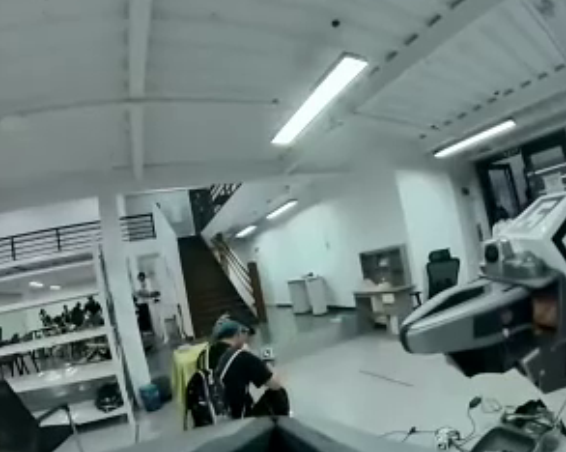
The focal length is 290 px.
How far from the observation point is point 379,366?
9.005 feet

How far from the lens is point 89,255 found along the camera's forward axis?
263.2 centimetres

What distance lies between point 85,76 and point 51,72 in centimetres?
23.5

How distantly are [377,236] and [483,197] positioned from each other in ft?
7.486

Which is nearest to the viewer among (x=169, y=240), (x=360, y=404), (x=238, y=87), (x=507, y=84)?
(x=360, y=404)

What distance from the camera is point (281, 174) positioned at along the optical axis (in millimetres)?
4002

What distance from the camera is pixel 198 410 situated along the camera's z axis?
1.356m

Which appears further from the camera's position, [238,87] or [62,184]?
[62,184]

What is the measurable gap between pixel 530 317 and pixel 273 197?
14.631 feet

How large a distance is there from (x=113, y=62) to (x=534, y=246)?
2276 millimetres

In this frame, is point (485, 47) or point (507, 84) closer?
point (485, 47)

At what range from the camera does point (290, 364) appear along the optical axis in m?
3.303

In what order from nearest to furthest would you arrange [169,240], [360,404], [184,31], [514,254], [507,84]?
1. [514,254]
2. [184,31]
3. [360,404]
4. [507,84]
5. [169,240]

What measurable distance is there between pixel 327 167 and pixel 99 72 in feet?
10.884

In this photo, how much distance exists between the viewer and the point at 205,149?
3.273 meters

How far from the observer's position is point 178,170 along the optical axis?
342.0cm

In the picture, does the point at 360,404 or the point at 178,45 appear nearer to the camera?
the point at 178,45

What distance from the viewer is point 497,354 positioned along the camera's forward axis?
0.207 metres

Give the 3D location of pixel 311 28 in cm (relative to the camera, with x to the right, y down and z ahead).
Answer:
(19.9, -133.7, 183.7)

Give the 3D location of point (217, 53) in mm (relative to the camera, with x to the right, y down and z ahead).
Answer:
(-431, -1194, 1884)

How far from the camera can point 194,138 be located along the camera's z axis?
297.7 cm

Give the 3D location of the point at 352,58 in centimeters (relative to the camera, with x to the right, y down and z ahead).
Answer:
(40.8, -99.5, 164.6)

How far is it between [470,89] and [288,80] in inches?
83.15
